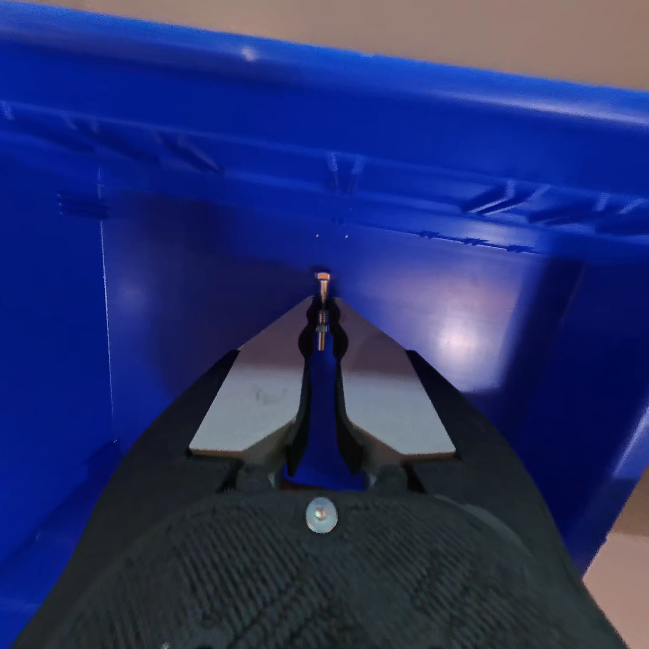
the depth at pixel (591, 363), in m?

0.134m

Estimate the real-world distance between pixel (615, 72) and pixel (591, 363). I need it in m.

0.135m

checking depth order, pixel (540, 336) or pixel (271, 500) nearer the camera?

pixel (271, 500)

Pixel (416, 236) is how far from the camera, in m?

0.145m

Pick the farther one: pixel (300, 497) or pixel (615, 72).

pixel (615, 72)

